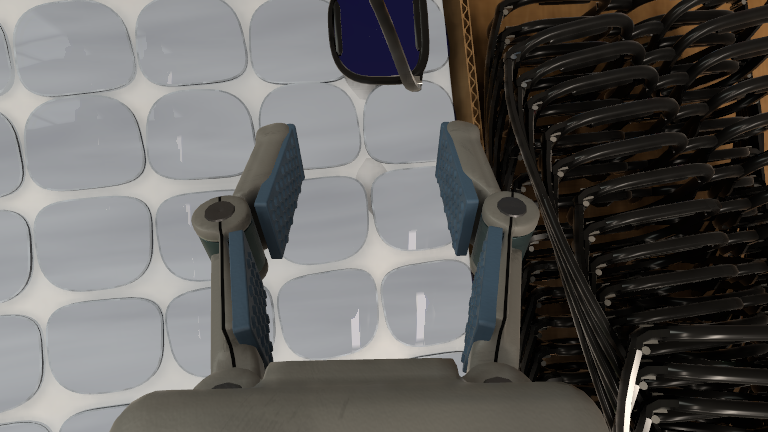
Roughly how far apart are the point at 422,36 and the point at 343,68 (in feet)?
0.142

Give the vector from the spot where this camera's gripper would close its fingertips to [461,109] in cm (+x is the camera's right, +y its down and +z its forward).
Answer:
(4.7, -4.1, 6.8)

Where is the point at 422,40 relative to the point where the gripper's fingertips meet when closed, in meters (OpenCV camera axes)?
(0.025, -0.072, 0.056)

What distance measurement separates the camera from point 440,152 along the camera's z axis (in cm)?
13.8

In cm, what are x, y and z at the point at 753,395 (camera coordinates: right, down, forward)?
(15.2, 7.4, 15.6)

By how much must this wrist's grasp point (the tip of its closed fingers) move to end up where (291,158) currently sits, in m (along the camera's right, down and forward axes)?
(-0.027, -0.004, -0.004)

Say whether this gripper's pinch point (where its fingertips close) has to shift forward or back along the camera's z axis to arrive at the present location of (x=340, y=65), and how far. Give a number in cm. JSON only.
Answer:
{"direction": "forward", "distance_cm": 5.6}

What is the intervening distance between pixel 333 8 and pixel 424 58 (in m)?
0.053

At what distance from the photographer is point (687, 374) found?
12.3cm

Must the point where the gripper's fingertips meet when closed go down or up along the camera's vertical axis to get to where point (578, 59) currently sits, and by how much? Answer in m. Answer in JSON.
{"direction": "up", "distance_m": 0.053}

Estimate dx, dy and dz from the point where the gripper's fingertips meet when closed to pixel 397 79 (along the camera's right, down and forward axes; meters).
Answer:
(0.012, -0.053, 0.056)

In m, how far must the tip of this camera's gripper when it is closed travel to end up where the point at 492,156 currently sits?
0.082

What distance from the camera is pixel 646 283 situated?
0.159 metres

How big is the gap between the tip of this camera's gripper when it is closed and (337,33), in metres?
0.096

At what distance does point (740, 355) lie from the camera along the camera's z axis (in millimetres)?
191

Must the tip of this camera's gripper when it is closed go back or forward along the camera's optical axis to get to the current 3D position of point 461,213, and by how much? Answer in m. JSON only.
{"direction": "back", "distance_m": 0.024}

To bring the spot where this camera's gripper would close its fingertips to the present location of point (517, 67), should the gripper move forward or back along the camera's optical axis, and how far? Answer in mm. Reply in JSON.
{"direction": "forward", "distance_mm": 45}

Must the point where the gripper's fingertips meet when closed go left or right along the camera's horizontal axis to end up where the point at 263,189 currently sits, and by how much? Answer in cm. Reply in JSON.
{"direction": "left", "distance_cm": 2.9}

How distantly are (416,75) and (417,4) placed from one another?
0.036 m

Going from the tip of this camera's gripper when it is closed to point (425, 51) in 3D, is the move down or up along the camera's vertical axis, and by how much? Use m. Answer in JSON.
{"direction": "up", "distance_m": 0.067}
